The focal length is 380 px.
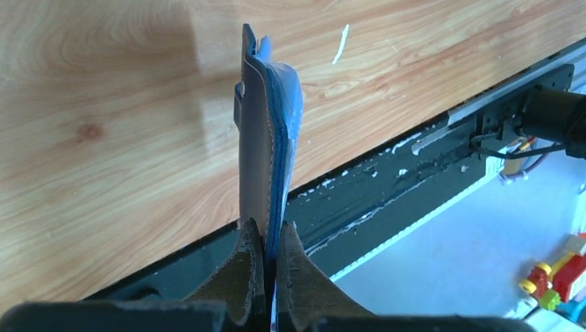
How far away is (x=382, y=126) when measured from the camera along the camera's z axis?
15.26 inches

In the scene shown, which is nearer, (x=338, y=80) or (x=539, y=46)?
(x=338, y=80)

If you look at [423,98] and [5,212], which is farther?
[423,98]

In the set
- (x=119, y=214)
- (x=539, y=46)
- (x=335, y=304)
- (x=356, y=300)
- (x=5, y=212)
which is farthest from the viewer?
(x=539, y=46)

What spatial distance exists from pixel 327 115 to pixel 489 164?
298 millimetres

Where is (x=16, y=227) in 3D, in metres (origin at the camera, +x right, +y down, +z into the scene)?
(-0.178, 0.039, 0.232)

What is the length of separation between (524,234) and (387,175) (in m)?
0.411

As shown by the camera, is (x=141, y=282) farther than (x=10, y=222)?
Yes

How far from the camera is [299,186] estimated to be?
1.165 feet

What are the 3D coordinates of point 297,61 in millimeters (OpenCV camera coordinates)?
(3, -83, 308)

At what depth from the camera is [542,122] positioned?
1.601 ft

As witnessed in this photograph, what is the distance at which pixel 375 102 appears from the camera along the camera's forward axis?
1.217 feet

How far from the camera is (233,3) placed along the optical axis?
0.265 m

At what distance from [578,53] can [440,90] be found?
0.295m

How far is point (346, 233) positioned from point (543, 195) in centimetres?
45.0

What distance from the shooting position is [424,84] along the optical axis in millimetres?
401

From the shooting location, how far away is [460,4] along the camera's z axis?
1.283ft

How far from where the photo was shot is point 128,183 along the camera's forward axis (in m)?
0.263

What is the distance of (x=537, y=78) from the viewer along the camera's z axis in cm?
51.4

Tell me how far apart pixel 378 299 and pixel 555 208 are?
0.447 m

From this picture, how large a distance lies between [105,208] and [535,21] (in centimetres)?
51.5

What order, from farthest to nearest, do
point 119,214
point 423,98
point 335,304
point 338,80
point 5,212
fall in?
point 423,98 → point 338,80 → point 119,214 → point 5,212 → point 335,304

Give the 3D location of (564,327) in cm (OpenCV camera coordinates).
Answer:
(218.1, 129.8, 306.4)
